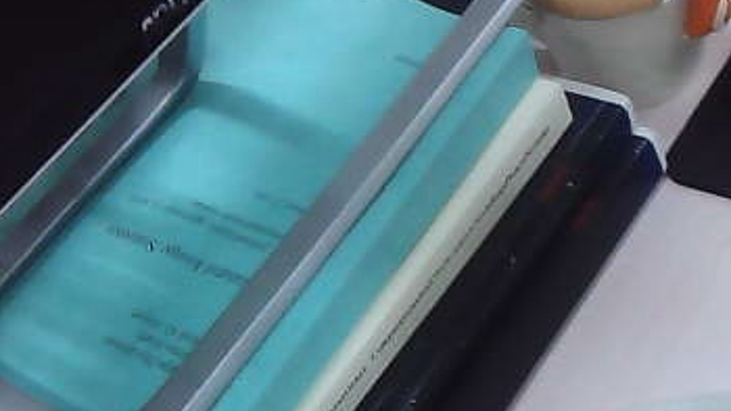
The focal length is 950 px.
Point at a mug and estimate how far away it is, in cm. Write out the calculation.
Position in the image: (640, 55)
Opposite edges: (555, 66), (730, 9)
Apparent size = √((730 - 555)² + (66 - 9)²) = 184 px
Actual size ≈ 9.3 cm
Distance from the camera = focal length · actual size / apparent size = 950 · 9.3 / 184 = 48.0 cm
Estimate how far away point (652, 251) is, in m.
0.466
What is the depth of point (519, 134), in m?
0.433
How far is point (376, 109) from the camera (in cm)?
42.3
